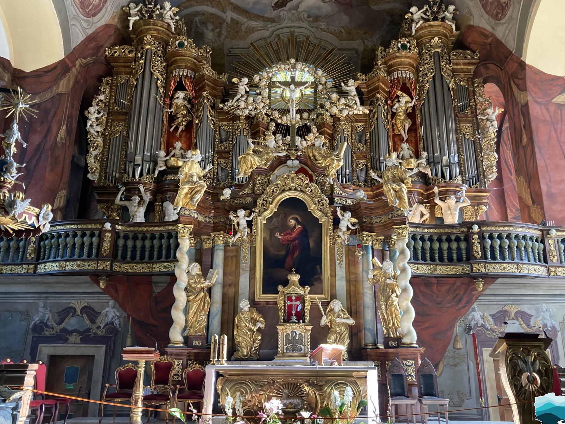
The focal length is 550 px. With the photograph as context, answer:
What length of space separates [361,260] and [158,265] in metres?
4.59

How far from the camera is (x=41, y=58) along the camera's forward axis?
14.0 meters

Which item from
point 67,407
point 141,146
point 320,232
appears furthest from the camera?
point 141,146

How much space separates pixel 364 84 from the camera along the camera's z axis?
15.3 m

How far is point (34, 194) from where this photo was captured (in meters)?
13.1

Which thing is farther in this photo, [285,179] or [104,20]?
[104,20]

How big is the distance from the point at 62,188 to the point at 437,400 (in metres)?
9.93

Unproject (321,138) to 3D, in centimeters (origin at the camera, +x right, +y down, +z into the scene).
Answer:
(92, -174, 1303)

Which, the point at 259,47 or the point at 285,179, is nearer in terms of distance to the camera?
the point at 285,179

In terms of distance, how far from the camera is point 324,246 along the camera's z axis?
469 inches

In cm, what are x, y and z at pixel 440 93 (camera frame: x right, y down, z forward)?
(433, -325, 1495)

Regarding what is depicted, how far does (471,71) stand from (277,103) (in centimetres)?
555

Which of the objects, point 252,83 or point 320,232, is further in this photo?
point 252,83

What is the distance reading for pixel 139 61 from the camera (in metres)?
15.4

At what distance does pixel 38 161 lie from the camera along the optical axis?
13.4 metres

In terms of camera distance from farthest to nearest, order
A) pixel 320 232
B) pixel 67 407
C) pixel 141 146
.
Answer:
1. pixel 141 146
2. pixel 320 232
3. pixel 67 407

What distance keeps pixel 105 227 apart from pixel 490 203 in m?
10.6

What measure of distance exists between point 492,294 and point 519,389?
735cm

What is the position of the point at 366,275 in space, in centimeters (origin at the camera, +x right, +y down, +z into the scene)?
(185, 139, 1198)

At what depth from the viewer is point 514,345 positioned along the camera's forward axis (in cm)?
616

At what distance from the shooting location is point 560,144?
43.8ft

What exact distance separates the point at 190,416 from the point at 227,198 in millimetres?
4612

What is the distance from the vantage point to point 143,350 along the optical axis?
28.8 feet
